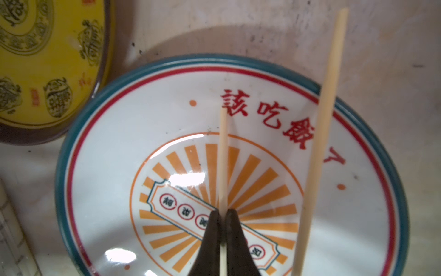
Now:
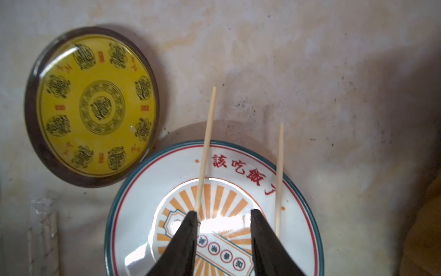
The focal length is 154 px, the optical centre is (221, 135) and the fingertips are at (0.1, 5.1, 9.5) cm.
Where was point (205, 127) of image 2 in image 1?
[207, 39]
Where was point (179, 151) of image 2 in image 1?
[158, 80]
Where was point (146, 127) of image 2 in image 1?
[97, 39]
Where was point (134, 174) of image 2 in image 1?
[82, 121]
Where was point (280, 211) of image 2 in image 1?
[334, 190]
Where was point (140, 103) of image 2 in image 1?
out of view
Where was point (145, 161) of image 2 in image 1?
[97, 98]
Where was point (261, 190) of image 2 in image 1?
[307, 157]
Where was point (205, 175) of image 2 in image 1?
[208, 130]
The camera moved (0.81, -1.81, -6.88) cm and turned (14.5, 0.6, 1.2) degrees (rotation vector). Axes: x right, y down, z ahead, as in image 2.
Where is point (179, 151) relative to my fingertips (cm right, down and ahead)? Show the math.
Same point in image 1: (158, 80)
Lens distortion: small, but non-square pixels can throw off triangulation
Depth by eye ≈ 15.0 cm
Right of the camera ≈ -4.1 cm
Down from the camera ≈ 1.4 cm
Offset = (right, down, depth) − fingertips = (-4.1, 1.4, 15.0) − (0.1, 5.1, 9.5) = (-4.2, -3.7, 5.5) cm
Is that point where the fingertips would close? no
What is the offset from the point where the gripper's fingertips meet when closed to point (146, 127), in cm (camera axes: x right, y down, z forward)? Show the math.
Same point in image 1: (97, 39)
Lens distortion: small
Without the rotation = (97, 39) rotated by (-14.5, -0.6, -1.2) degrees = (107, 88)
Shift in x = 107 − 146 = -39 px
Pixels from centre = 107 − 221 = -114 px
Depth = (focal length × move right − pixels from centre × move ahead) ÷ shift = (154 × 0.81 − (-114) × (-6.88)) ÷ (-39) = (124.74 − 784.32) ÷ (-39) = -659.58 ÷ (-39) = 16.9 cm
Right of the camera = (x − centre x) × depth ÷ focal length = (146 − 221) × 16.9 ÷ 154 = -8.2 cm
Down from the camera = (y − centre y) × depth ÷ focal length = (127 − 135) × 16.9 ÷ 154 = -0.9 cm
Offset = (right, down, depth) − fingertips = (-8.2, -0.9, 16.9) − (0.1, 5.1, 9.5) = (-8.3, -6.0, 7.4) cm
Is that point where the fingertips would close? no
